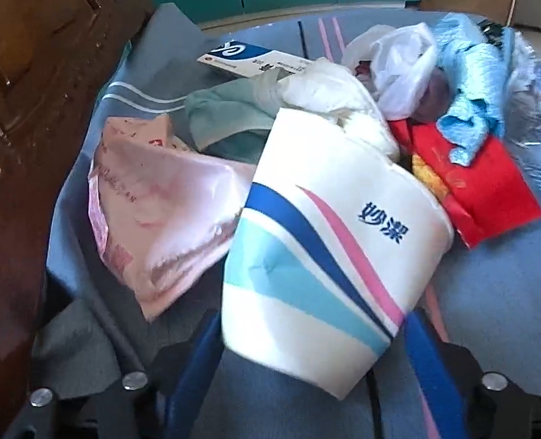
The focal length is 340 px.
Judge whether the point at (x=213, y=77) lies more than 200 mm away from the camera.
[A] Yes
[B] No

[A] Yes

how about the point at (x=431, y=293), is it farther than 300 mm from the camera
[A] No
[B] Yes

[A] No

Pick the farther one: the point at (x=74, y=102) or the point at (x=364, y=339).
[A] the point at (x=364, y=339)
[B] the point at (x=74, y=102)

[B] the point at (x=74, y=102)

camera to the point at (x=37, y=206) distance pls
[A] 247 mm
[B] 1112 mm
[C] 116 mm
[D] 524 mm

[C] 116 mm

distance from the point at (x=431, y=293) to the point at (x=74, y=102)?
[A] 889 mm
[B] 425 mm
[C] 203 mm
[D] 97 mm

[C] 203 mm

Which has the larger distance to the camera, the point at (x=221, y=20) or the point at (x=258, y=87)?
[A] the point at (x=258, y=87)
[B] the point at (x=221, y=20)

[B] the point at (x=221, y=20)

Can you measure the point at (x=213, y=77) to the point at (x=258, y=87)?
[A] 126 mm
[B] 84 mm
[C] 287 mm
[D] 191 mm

[A] 126 mm

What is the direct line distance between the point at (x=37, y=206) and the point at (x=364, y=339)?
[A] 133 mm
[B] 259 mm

[A] 133 mm

